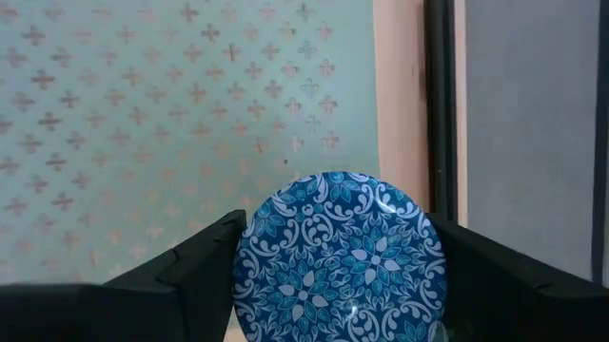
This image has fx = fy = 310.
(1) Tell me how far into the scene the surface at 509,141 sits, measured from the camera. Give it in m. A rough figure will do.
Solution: 1.22 m
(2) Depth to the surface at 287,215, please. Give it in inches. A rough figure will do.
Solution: 3 in
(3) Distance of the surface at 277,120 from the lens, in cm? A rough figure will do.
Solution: 28 cm
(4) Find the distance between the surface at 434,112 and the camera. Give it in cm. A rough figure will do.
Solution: 29 cm
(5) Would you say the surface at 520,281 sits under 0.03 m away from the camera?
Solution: No
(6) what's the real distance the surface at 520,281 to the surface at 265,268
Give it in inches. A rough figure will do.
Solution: 2 in
